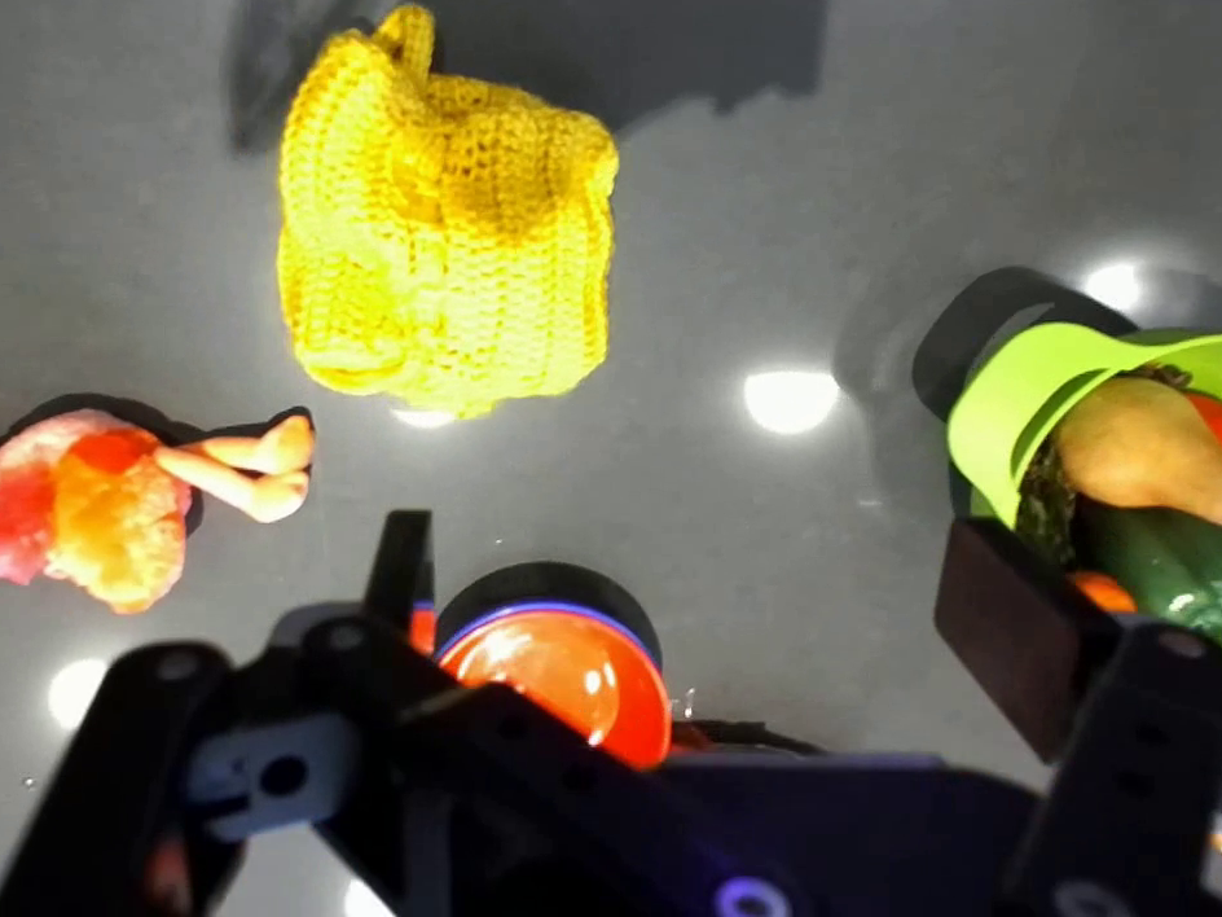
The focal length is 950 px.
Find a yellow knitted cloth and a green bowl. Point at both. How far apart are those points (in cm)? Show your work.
Yellow knitted cloth: at (453, 229), depth ≈ 43.4 cm
Green bowl: at (981, 439), depth ≈ 44.4 cm
Offset across the image ≈ 26.4 cm
Depth offset = 44.4 − 43.4 = 1.0 cm
Straight-line distance = √(offset across the image² + depth offset²) = √(26.4² + 1.0²) = 26.4 cm
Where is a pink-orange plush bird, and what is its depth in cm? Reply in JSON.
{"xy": [12, 503], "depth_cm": 44.2}
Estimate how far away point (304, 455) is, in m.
0.494
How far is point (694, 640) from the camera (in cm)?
56.0
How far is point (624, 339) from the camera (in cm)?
50.2
